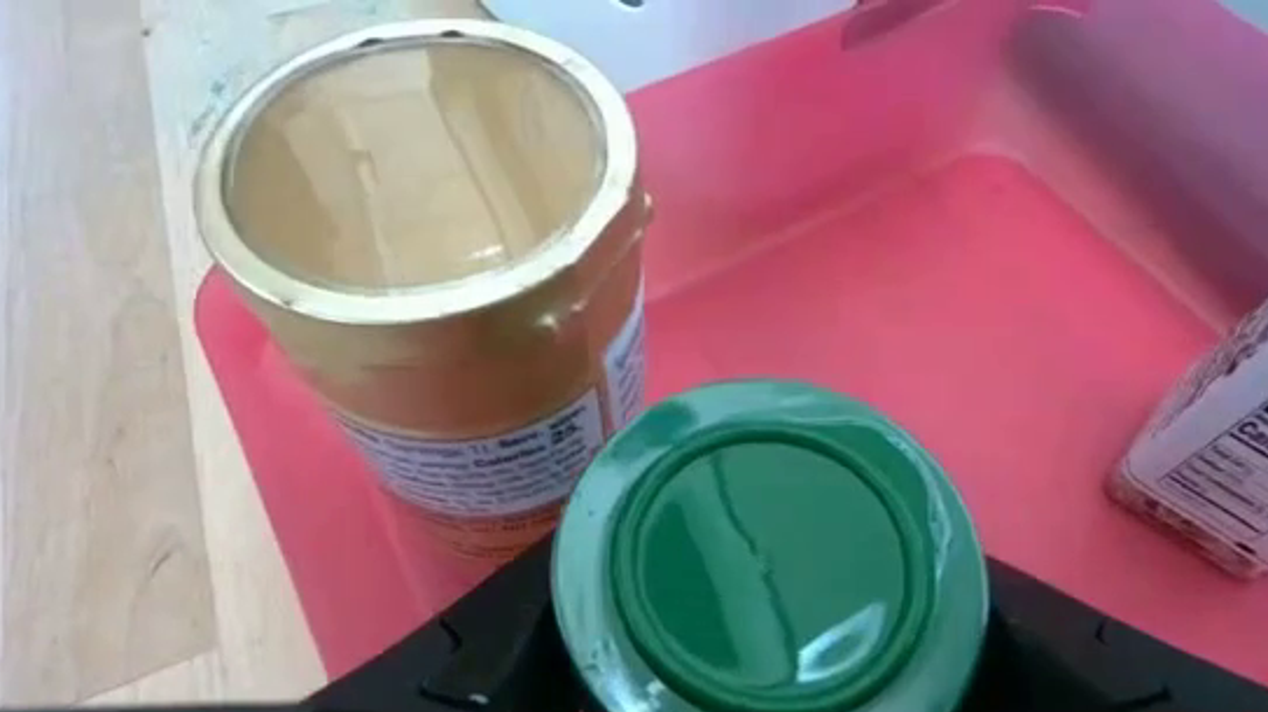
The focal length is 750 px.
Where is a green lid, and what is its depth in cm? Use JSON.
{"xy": [769, 563], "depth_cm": 7.1}
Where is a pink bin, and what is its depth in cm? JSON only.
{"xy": [993, 190], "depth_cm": 22.6}
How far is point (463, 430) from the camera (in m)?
0.108
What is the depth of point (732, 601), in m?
0.069
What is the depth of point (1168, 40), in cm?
21.1
